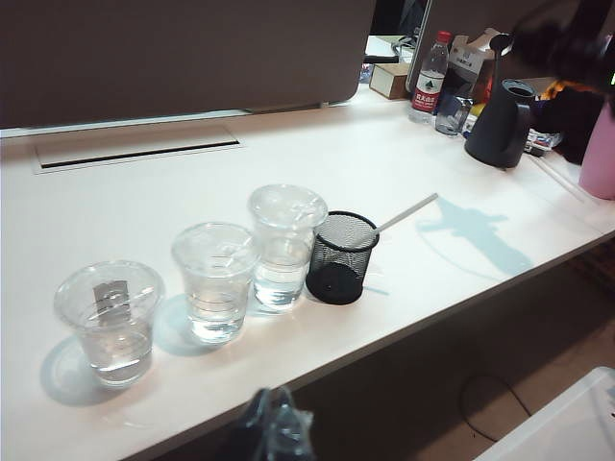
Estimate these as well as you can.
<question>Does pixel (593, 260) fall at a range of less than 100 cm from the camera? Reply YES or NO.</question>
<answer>NO.</answer>
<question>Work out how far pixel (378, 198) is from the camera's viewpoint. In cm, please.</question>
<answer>85.8 cm.</answer>
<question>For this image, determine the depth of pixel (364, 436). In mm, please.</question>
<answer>1250 mm.</answer>
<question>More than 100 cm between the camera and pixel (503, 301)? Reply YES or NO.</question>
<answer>YES.</answer>
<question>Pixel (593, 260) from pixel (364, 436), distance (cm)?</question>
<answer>140.8 cm.</answer>
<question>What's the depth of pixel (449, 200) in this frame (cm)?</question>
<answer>89.4 cm.</answer>
